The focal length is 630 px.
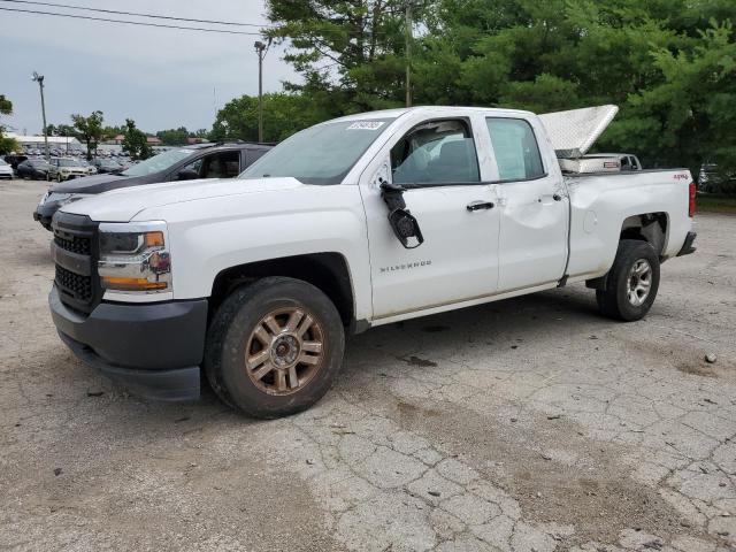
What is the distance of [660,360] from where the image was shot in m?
4.80

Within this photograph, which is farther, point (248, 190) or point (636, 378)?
point (636, 378)

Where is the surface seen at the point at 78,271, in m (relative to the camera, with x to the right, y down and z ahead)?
(-1.61, -0.02, 3.49)

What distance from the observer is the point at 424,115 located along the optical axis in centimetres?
438

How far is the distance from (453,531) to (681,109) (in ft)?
54.3

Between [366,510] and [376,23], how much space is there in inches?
1186

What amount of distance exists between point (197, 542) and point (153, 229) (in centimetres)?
151

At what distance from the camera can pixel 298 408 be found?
3760mm

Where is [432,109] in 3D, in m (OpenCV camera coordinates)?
(0.46, -1.17, 4.43)

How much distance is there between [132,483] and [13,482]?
577 mm

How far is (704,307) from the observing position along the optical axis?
6473 mm

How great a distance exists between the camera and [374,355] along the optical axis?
194 inches

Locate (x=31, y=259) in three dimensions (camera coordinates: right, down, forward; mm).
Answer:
(-4908, -243, 9180)

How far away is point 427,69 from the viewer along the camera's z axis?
2284 cm

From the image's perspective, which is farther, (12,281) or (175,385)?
(12,281)

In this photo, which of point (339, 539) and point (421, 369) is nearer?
point (339, 539)

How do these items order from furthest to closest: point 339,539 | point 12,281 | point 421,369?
1. point 12,281
2. point 421,369
3. point 339,539

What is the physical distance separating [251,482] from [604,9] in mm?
19770

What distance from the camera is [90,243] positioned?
340 cm

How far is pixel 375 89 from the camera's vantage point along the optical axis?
89.7 ft

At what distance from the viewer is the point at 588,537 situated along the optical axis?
2.62 metres

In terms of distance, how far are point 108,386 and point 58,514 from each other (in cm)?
153

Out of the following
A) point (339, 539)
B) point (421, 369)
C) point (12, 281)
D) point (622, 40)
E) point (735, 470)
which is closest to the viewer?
point (339, 539)
